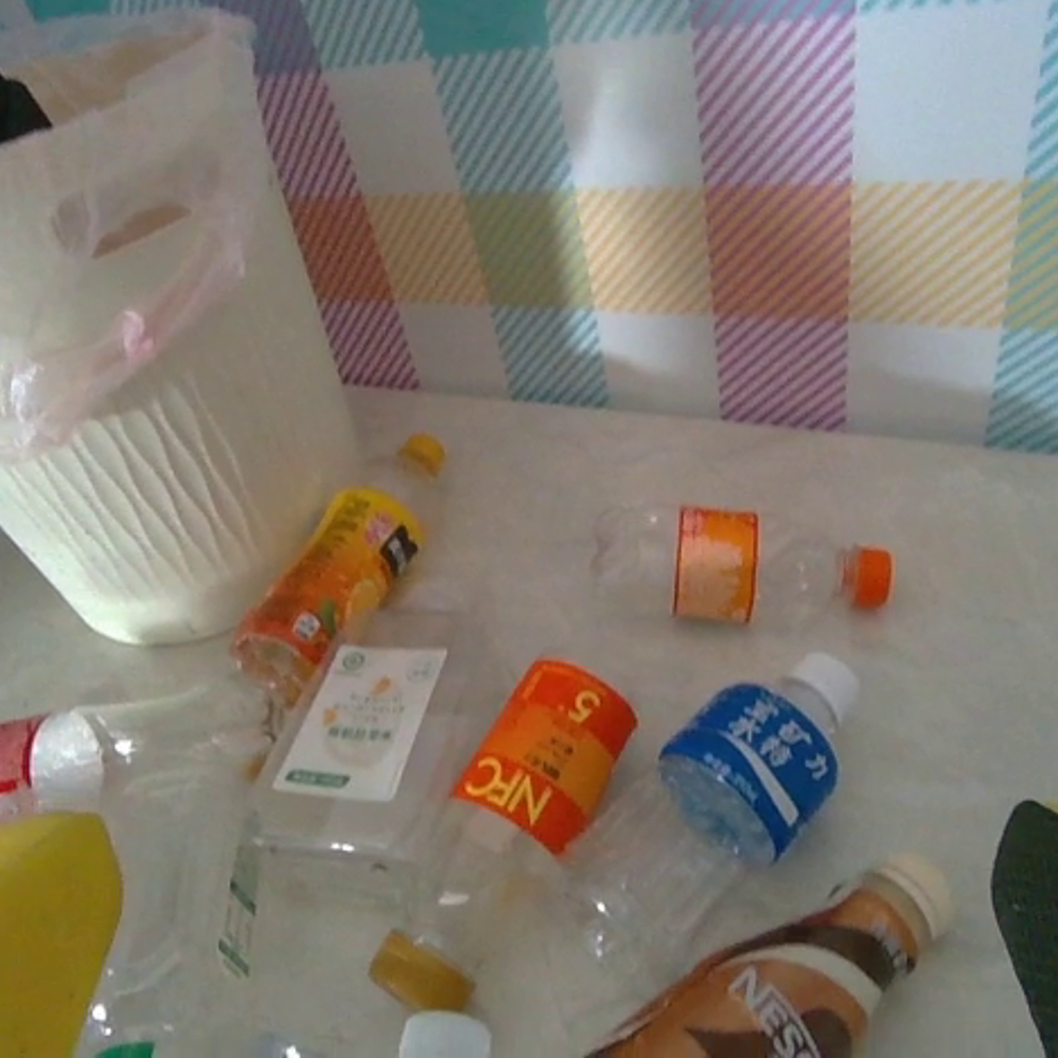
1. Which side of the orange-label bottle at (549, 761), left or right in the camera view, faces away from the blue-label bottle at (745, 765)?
Left
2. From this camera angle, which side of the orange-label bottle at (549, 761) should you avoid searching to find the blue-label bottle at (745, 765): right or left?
Left
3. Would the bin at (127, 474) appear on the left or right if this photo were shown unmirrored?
Left
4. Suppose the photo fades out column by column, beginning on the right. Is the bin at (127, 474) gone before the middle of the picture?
No
